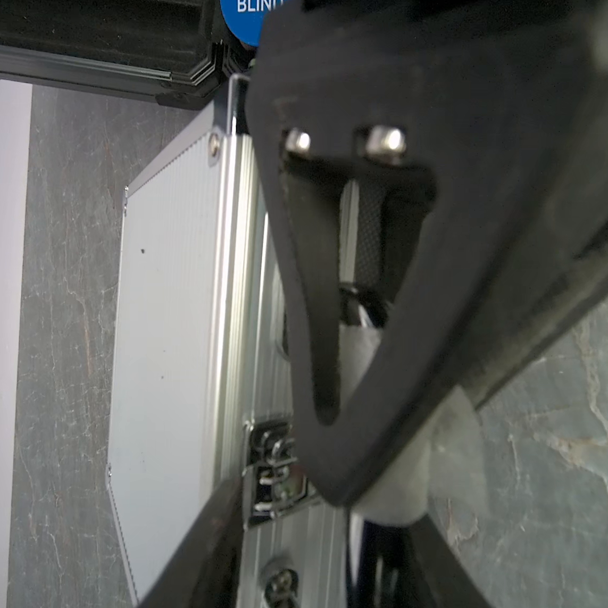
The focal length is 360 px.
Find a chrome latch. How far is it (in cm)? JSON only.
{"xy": [276, 486], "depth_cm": 9.4}
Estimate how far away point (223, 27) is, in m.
0.216
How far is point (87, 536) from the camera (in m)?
0.387
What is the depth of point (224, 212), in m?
0.094
